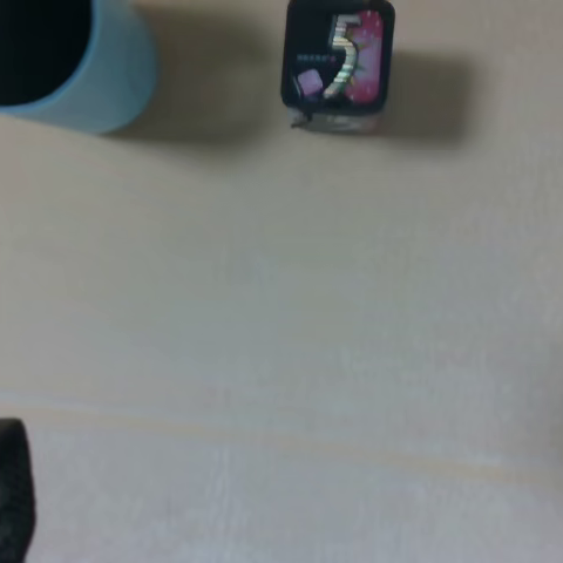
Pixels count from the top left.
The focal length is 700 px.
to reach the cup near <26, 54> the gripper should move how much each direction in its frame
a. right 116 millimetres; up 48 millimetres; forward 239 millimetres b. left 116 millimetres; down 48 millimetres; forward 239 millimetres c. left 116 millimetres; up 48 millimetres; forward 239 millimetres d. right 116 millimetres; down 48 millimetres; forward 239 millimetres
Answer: c
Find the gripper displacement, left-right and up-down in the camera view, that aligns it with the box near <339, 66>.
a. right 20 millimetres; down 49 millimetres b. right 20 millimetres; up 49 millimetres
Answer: b
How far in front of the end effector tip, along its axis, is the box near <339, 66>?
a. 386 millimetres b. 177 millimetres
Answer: b
